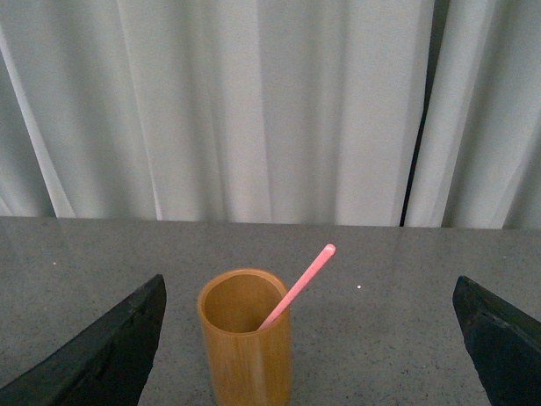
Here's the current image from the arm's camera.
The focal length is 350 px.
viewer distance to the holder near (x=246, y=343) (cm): 27.6
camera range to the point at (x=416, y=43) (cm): 48.4
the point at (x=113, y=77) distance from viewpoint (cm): 57.3
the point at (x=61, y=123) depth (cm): 58.5
